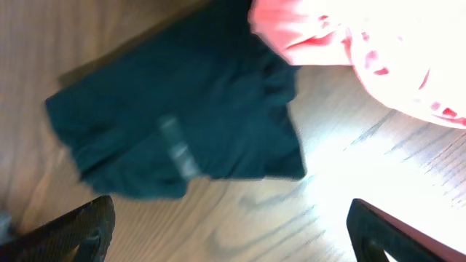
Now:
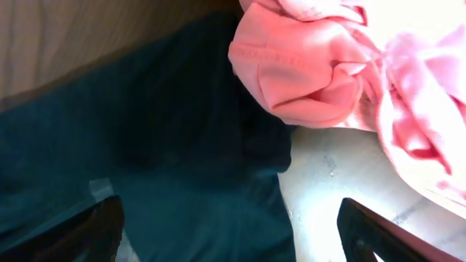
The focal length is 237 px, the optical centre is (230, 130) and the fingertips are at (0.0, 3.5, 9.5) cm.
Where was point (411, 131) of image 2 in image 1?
[373, 60]
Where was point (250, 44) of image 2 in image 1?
[268, 10]
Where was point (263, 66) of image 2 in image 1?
[280, 23]
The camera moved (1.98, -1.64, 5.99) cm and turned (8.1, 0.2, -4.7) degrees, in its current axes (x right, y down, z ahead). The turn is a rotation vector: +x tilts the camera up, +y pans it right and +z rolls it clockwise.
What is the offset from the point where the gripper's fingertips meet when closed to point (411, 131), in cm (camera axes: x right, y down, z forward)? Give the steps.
Same point in image 1: (373, 60)
Lens distortion: small
Corrected for the turn = (373, 60) rotated by (-8.1, -0.2, 4.7) degrees = (372, 107)
Shift in x = 372 − 411 = -39 px
Pixels from centre = 372 − 230 = 142 px
Depth = (focal length × move right − pixels from centre × move ahead) ÷ shift = (237 × 1.98 − 142 × 5.99) ÷ (-39) = (469.26 − 850.58) ÷ (-39) = -381.32 ÷ (-39) = 9.8 cm
Right of the camera = (x − centre x) × depth ÷ focal length = (411 − 230) × 9.8 ÷ 237 = 7.5 cm
Down from the camera = (y − centre y) × depth ÷ focal length = (131 − 130) × 9.8 ÷ 237 = 0.0 cm
Offset = (right, down, depth) − fingertips = (7.5, 0.0, 9.8) − (0.0, 3.5, 9.5) = (7.5, -3.5, 0.3) cm
Between the fingers? no
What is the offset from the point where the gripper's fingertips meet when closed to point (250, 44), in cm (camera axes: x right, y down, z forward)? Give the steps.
Same point in image 1: (268, 10)
Lens distortion: small
Corrected for the turn = (268, 10) rotated by (-8.1, -0.2, 4.7) degrees = (273, 53)
Shift in x = 273 − 250 = 23 px
Pixels from centre = 273 − 230 = 43 px
Depth = (focal length × move right − pixels from centre × move ahead) ÷ shift = (237 × 1.98 − 43 × 5.99) ÷ 23 = (469.26 − 257.57) ÷ 23 = 211.69 ÷ 23 = 9.2 cm
Right of the camera = (x − centre x) × depth ÷ focal length = (250 − 230) × 9.2 ÷ 237 = 0.8 cm
Down from the camera = (y − centre y) × depth ÷ focal length = (44 − 130) × 9.2 ÷ 237 = -3.3 cm
Offset = (right, down, depth) − fingertips = (0.8, -3.3, 9.2) − (0.0, 3.5, 9.5) = (0.8, -6.8, -0.3) cm
Between the fingers? no
